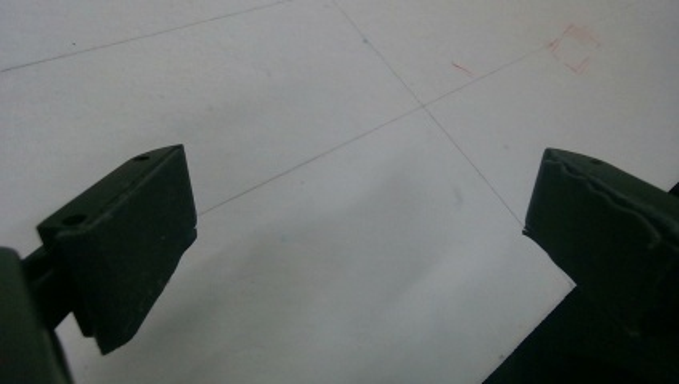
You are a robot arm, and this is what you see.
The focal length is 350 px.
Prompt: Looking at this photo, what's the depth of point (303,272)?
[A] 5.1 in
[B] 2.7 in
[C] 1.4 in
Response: A

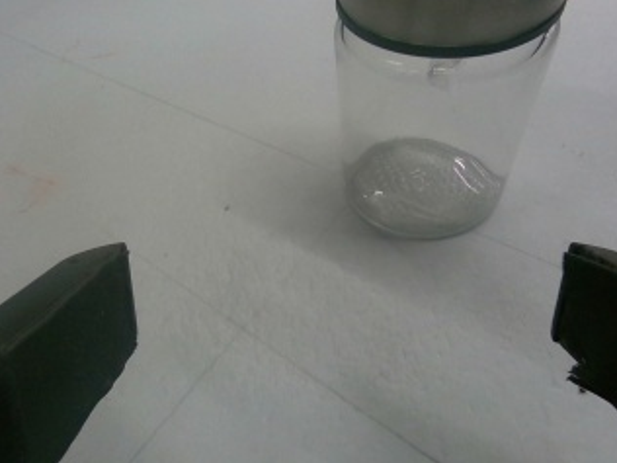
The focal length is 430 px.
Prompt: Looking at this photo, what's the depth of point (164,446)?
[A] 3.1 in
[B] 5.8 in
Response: B

